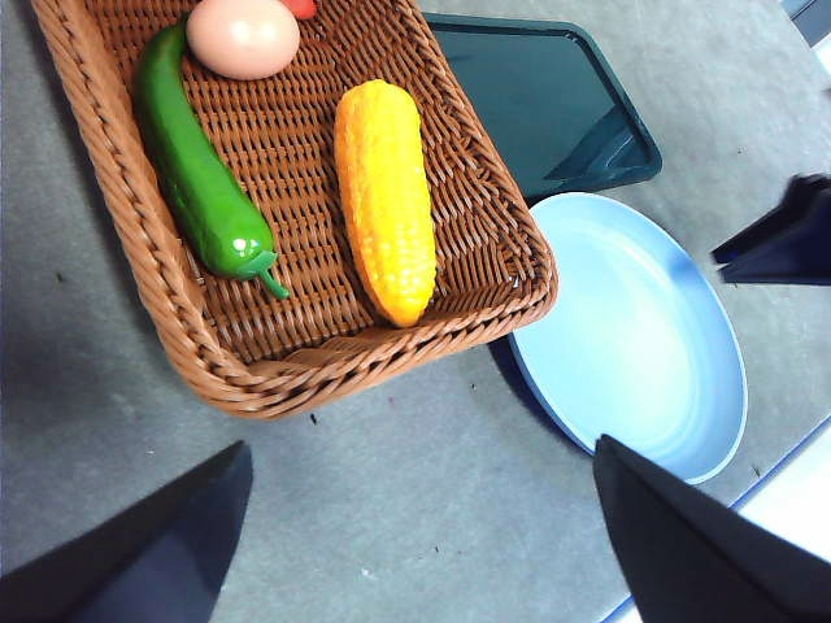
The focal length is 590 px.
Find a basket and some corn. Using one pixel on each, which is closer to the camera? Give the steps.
Basket: pixel (157, 248), depth ≈ 21.6 cm
Corn: pixel (386, 195), depth ≈ 28.8 cm
Depths: 21.6 < 28.8
Answer: basket
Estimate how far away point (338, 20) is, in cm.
37.7
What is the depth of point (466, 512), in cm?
30.0
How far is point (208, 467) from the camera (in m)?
0.106
